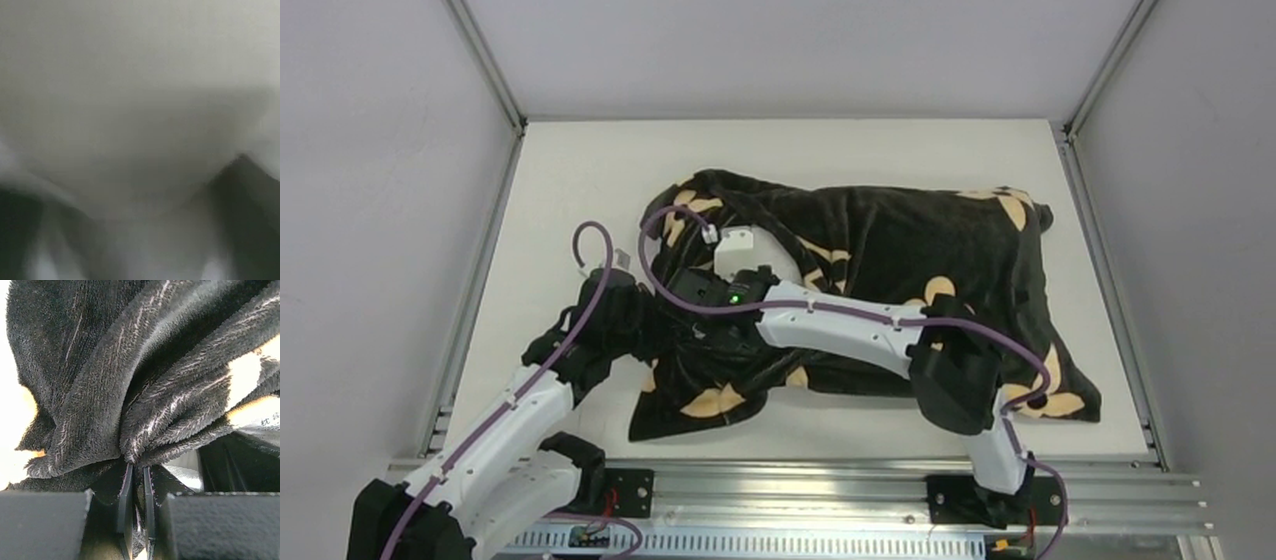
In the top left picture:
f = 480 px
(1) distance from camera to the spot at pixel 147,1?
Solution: Approximately 10.5 centimetres.
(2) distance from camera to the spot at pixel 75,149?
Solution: Approximately 12.0 centimetres.
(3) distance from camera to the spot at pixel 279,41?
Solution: Approximately 11.0 centimetres.
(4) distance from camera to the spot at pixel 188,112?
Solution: Approximately 11.5 centimetres.
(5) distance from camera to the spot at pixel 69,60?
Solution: Approximately 11.0 centimetres.
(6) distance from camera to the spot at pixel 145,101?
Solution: Approximately 11.4 centimetres.
